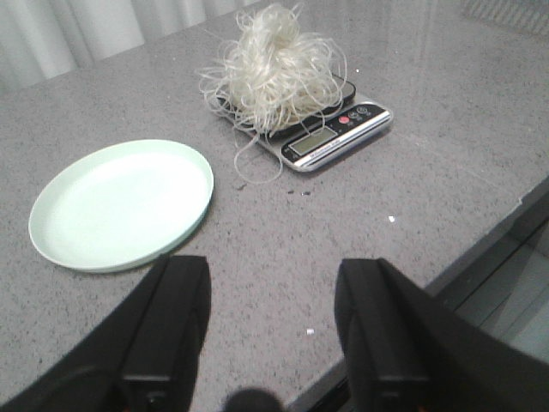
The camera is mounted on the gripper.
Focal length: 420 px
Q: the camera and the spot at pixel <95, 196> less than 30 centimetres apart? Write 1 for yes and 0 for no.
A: 0
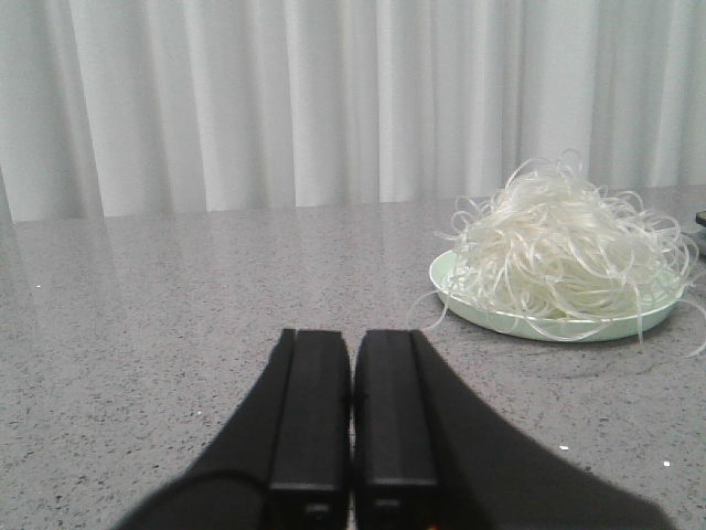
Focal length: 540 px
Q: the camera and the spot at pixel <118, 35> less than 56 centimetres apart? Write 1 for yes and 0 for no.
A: 0
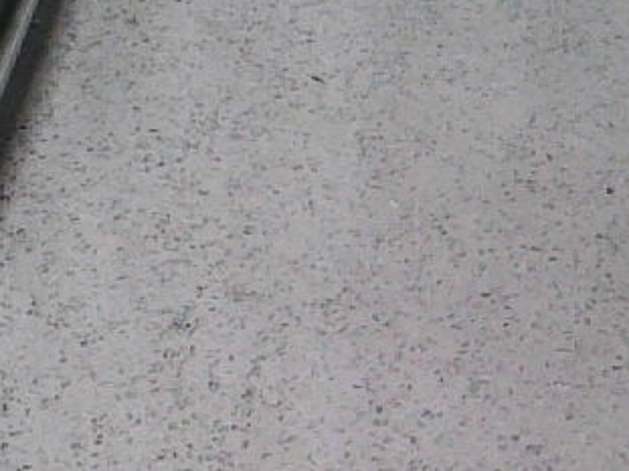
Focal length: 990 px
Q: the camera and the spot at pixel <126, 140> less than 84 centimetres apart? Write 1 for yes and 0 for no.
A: 1
